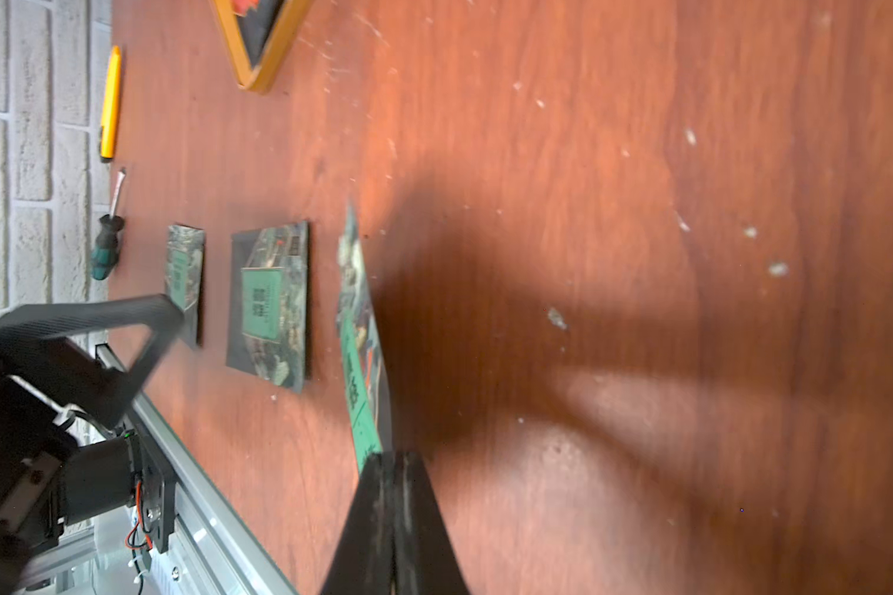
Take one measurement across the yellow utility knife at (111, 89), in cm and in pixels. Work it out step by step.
True size ≈ 14.6 cm
Opposite edges: (105, 162), (115, 46)
Size in pixels = √((115 − 105)² + (162 − 46)²) = 116 px
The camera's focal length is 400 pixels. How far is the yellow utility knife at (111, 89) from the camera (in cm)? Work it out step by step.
Depth = focal length × true size ÷ size in pixels = 400 × 14.6 ÷ 116 = 50.3 cm
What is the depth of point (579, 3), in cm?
10.4
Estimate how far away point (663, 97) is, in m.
0.091
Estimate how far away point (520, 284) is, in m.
0.115
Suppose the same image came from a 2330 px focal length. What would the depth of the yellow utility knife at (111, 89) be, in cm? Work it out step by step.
Depth = focal length × true size ÷ size in pixels = 2330 × 14.6 ÷ 116 = 293.3 cm
